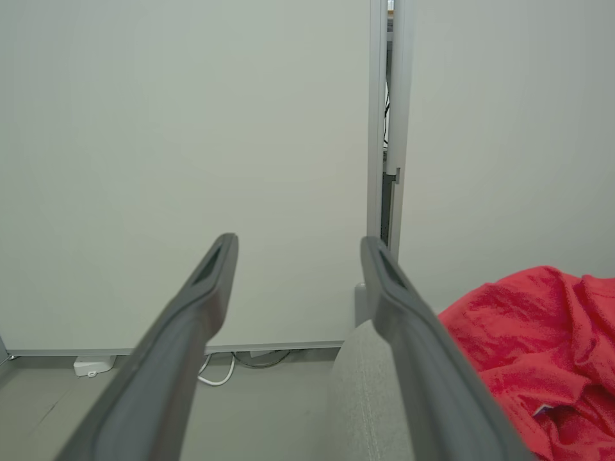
1. In this image, which is closer: the surface at x=296, y=250 or the surface at x=321, y=355?
a: the surface at x=321, y=355
b: the surface at x=296, y=250
b
2. Need depth of the surface at x=382, y=80 from the camera.
a: 59.0 cm
b: 284.6 cm
c: 129.5 cm
a
3. What's the distance to the surface at x=553, y=282 from the camera position?
a: 9.0 cm
b: 25.4 cm
c: 12.8 cm
d: 18.0 cm
b
4. Which is more close to camera, the surface at x=48, y=76 or the surface at x=88, y=219?
a: the surface at x=48, y=76
b: the surface at x=88, y=219
a
5. Guess how far the surface at x=332, y=59 is from the lens.
a: 57.3 cm
b: 114.1 cm
c: 227.2 cm
a
